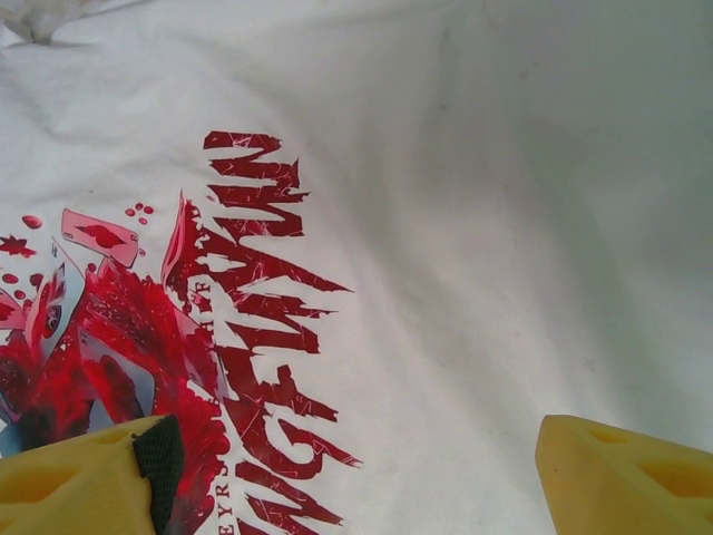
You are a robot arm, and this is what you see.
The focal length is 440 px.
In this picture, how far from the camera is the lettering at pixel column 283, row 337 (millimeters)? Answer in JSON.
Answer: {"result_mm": 195}
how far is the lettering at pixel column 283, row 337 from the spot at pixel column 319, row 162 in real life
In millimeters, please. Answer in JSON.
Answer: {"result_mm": 79}
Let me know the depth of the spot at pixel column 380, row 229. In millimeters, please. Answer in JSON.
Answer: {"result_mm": 177}
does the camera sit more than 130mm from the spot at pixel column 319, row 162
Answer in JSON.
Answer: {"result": true}
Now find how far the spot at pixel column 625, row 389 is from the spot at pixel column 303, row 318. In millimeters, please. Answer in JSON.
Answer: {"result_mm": 122}
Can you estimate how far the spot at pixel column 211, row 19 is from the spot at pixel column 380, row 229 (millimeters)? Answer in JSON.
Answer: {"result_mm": 149}
